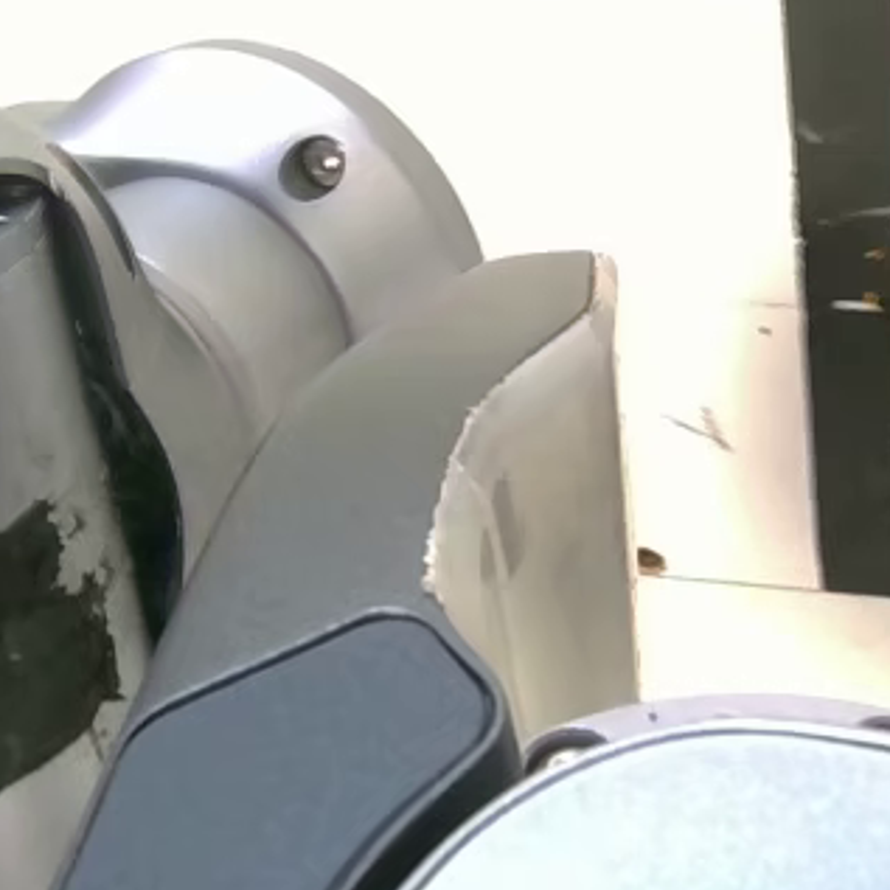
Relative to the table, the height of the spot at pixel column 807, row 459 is 0.0 inches.
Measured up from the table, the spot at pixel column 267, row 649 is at 5.8 inches.
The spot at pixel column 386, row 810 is 6.2 inches above the table.
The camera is 7.6 inches above the table.
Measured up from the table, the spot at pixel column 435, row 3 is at 0.0 inches.
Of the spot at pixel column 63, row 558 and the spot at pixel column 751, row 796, the spot at pixel column 63, row 558 is lower.
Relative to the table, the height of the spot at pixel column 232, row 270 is 1.7 inches.
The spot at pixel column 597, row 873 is 6.3 inches above the table.
